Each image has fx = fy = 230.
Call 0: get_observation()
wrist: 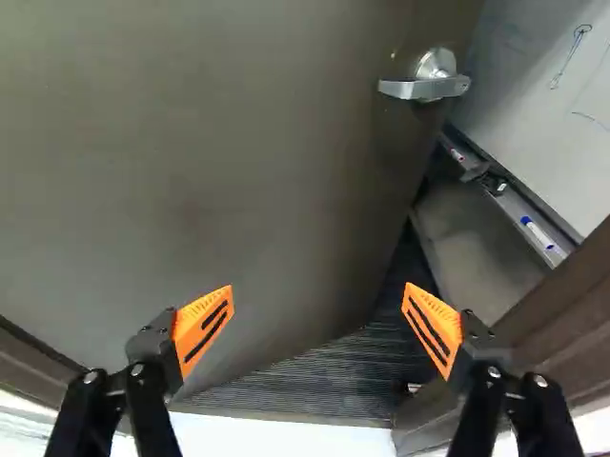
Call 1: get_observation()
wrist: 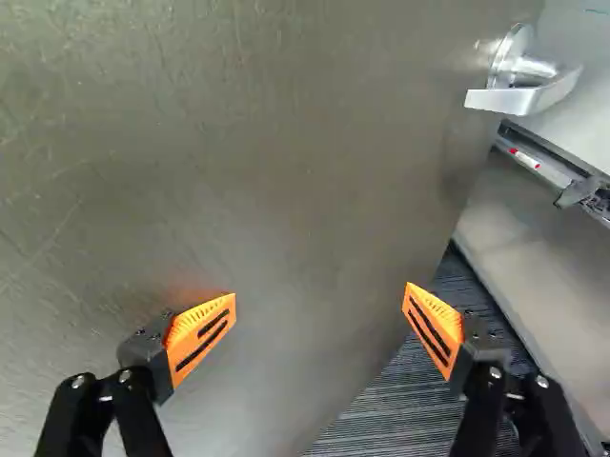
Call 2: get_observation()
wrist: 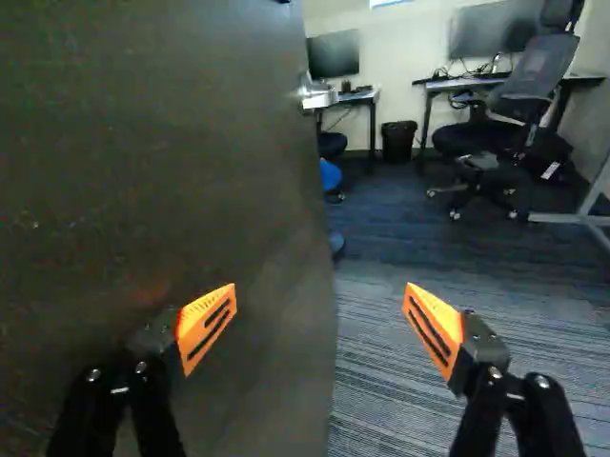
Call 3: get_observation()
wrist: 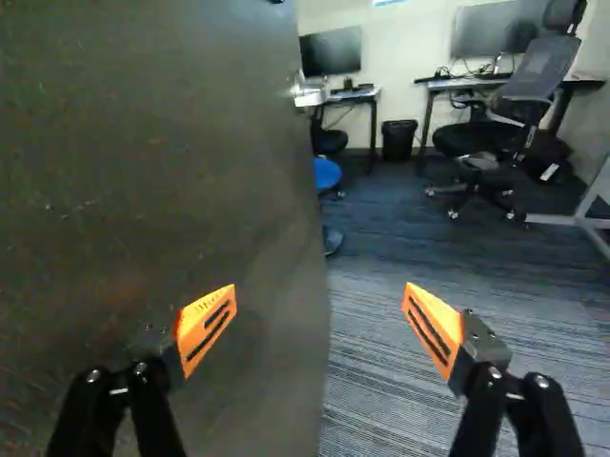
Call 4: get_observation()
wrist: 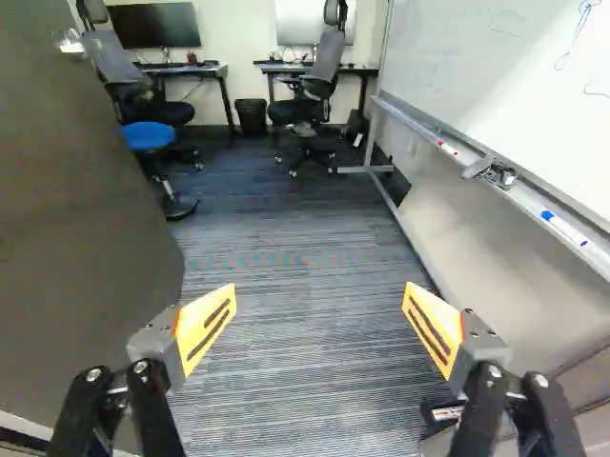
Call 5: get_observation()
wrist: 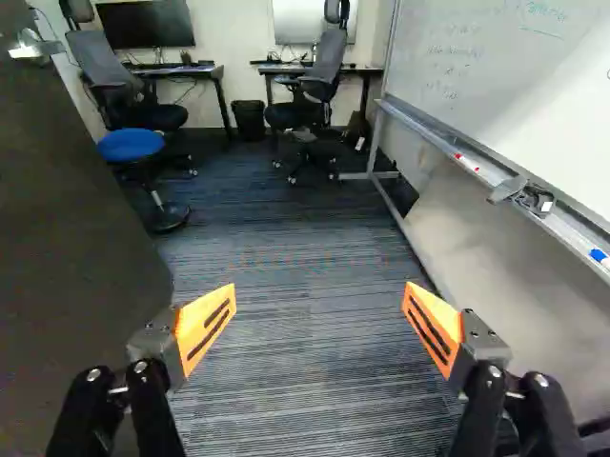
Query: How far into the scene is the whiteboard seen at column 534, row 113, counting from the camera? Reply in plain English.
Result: Seen from the camera, the whiteboard seen at column 534, row 113 lies at a depth of 60.0cm.
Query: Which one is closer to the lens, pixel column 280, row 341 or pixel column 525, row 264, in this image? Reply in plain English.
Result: Between pixel column 280, row 341 and pixel column 525, row 264, the lens is nearest to pixel column 525, row 264.
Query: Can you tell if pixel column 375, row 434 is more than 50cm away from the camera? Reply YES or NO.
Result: YES.
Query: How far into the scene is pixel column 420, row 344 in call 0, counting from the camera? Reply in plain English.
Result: Judging by eye, pixel column 420, row 344 in call 0 is 102.3cm from the camera.
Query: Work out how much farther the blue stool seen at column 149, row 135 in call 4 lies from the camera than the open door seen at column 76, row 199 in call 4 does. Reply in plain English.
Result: Behind the open door seen at column 76, row 199 in call 4, at a greater camera distance, sits the blue stool seen at column 149, row 135 in call 4, by 73.6cm.
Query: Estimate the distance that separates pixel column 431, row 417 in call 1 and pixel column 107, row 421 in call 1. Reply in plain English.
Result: The distance separating pixel column 431, row 417 in call 1 and pixel column 107, row 421 in call 1 is roughly 104.3cm.
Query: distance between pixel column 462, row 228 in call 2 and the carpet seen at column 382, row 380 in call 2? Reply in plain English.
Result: The real-world distance between pixel column 462, row 228 in call 2 and the carpet seen at column 382, row 380 in call 2 is approximately 119.4cm.
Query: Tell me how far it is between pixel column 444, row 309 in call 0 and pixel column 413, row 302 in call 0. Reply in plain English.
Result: The straight-line distance between pixel column 444, row 309 in call 0 and pixel column 413, row 302 in call 0 is 2.8cm.
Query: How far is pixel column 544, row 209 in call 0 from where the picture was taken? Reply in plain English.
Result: Pixel column 544, row 209 in call 0 appears at a camera distance of 59.8cm.
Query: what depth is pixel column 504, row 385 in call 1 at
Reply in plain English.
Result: In camera coordinates, pixel column 504, row 385 in call 1 has a depth of 9.8cm.
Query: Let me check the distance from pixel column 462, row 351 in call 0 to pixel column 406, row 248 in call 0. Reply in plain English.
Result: The real-world distance between pixel column 462, row 351 in call 0 and pixel column 406, row 248 in call 0 is approximately 144.6cm.
